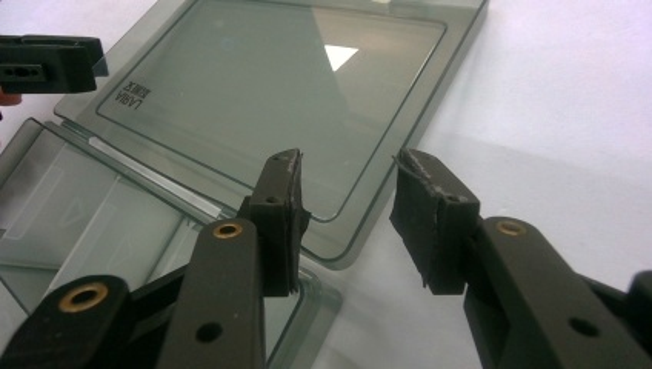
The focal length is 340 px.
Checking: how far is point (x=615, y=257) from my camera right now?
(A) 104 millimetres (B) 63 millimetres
(A)
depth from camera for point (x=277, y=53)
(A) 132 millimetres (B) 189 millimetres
(B)
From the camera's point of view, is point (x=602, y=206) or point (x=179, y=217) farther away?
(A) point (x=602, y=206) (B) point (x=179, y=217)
(B)
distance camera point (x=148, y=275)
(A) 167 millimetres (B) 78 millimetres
(A)
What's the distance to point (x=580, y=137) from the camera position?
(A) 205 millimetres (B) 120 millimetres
(B)
